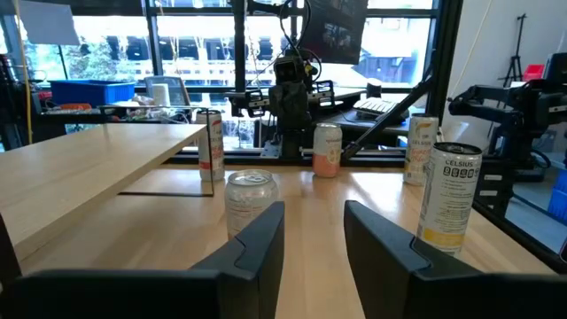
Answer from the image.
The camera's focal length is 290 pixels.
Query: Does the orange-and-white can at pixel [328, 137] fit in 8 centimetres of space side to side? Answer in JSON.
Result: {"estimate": true}
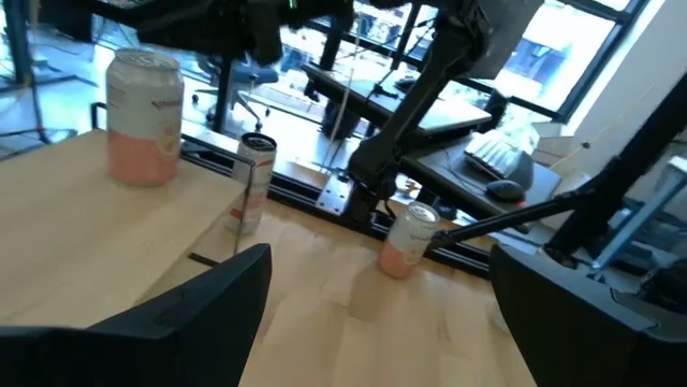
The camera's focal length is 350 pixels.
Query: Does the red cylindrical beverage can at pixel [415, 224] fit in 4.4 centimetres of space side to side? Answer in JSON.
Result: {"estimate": false}
